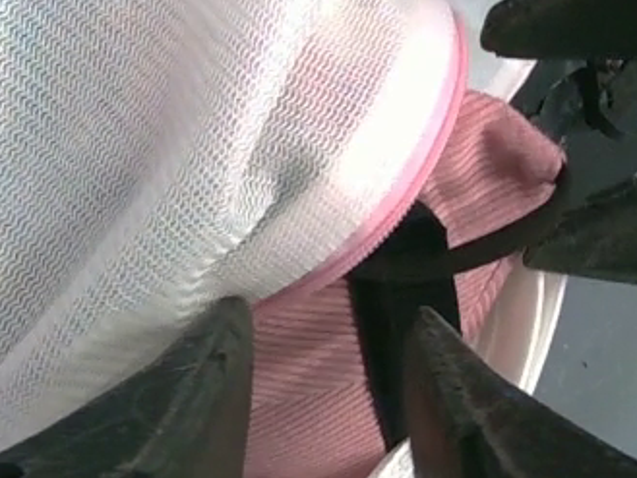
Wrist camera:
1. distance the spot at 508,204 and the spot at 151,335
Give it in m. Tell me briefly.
Around 0.070 metres.
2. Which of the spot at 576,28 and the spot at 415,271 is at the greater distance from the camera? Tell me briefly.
The spot at 576,28 lies farther out.
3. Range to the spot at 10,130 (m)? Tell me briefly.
Close to 0.137 metres.
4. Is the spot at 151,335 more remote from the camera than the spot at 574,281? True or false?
False.
